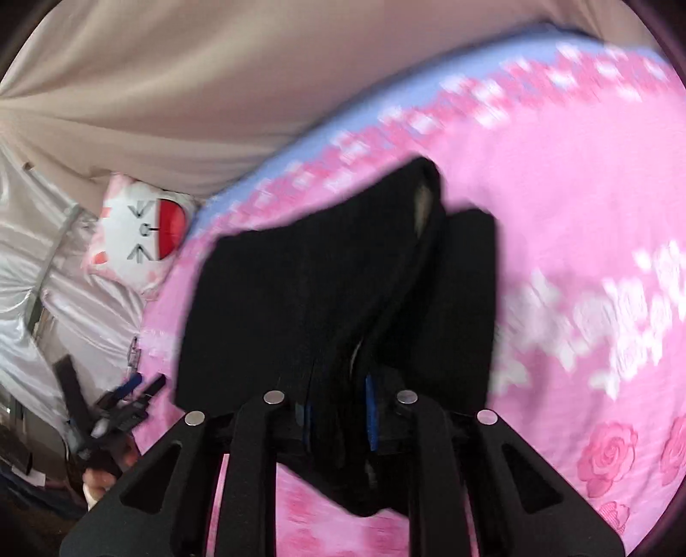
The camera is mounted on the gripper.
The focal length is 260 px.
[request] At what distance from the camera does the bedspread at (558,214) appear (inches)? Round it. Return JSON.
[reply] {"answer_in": 4}
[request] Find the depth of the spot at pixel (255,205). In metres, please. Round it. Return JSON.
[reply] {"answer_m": 0.42}
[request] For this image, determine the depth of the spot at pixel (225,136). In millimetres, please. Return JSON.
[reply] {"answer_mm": 434}
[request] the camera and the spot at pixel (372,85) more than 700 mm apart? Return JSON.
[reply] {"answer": false}
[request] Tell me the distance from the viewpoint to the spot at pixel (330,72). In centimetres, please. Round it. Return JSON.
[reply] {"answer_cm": 29}
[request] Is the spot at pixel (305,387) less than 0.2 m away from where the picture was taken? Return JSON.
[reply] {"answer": true}
